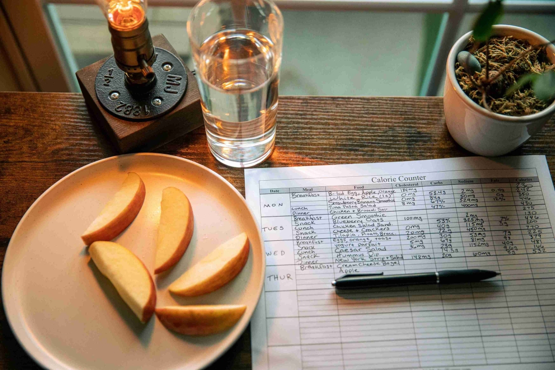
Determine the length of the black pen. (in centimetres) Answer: 15 centimeters
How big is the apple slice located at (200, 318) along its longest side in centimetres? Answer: 7 centimeters
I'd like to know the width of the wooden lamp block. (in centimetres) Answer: 11 centimeters
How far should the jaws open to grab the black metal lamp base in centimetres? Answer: 9 centimeters
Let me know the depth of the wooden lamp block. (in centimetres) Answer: 64 centimeters
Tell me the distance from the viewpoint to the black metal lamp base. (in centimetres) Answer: 65 centimeters
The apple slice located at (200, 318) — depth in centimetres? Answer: 56 centimeters
